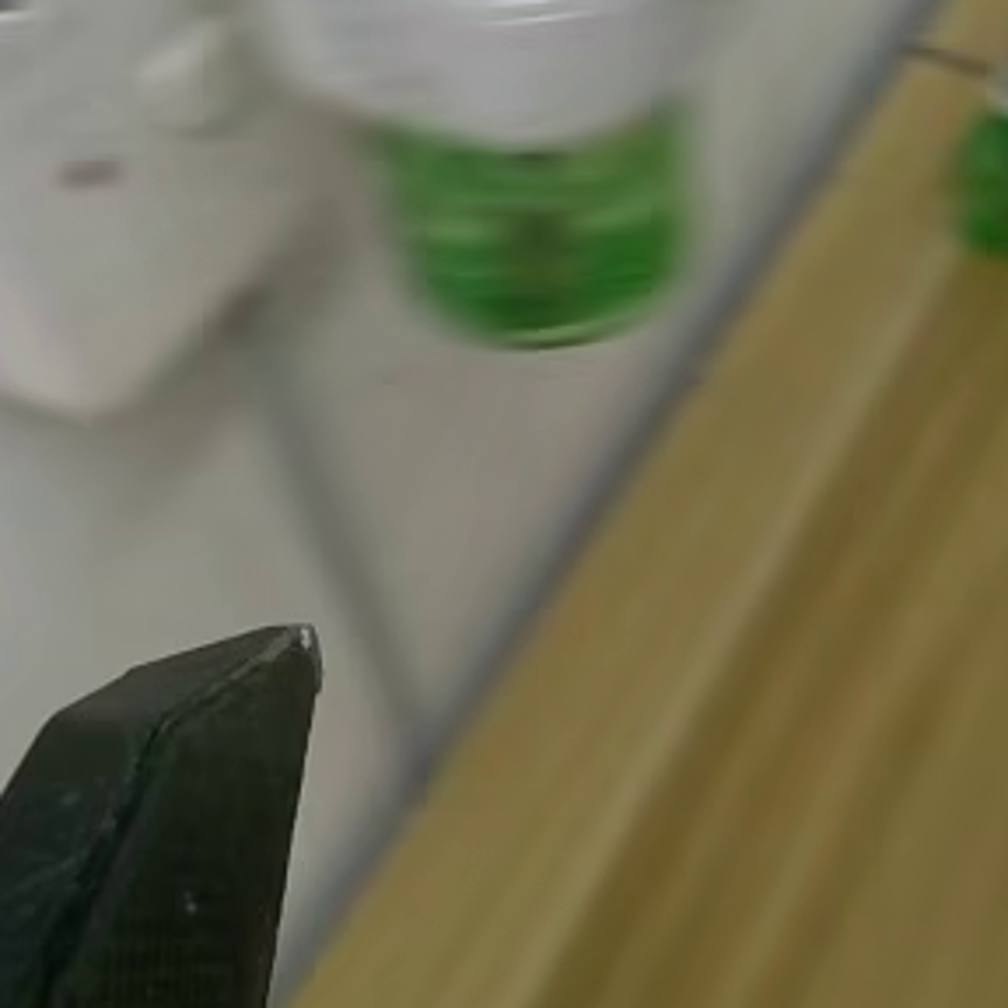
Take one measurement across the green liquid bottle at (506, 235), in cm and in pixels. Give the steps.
Physical span ≈ 3.9 cm
Edge pixels: (403, 243), (683, 222)
Span in pixels = sqrt((683 - 403)^2 + (243 - 222)^2) = 281 px
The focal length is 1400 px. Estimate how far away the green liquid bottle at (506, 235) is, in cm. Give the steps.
Distance = focal length * physical span / span in pixels = 1400 * 3.9 / 281 = 19.4 cm
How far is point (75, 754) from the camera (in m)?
0.075
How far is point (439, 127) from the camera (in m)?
0.161
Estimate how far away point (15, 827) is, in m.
0.070
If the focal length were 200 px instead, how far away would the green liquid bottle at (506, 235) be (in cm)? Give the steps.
Distance = focal length * physical span / span in pixels = 200 * 3.9 / 281 = 2.8 cm
